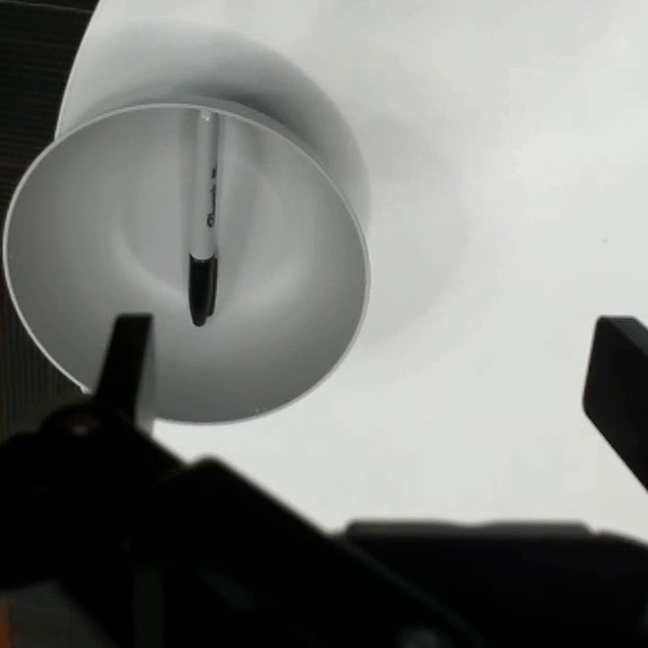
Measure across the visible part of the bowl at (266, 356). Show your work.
Actual size ≈ 16.0 cm
Edge pixels: (185, 103), (185, 422)
Size in pixels = 422 − 103 = 319 px
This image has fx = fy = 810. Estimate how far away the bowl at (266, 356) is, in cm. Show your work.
Depth = focal length × actual size / size in pixels = 810 × 16.0 / 319 = 40.6 cm
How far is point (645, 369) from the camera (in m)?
0.138
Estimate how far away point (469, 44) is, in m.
0.370
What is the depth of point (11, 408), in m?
1.523
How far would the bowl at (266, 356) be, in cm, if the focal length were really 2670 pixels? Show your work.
Depth = focal length × actual size / size in pixels = 2670 × 16.0 / 319 = 133.9 cm
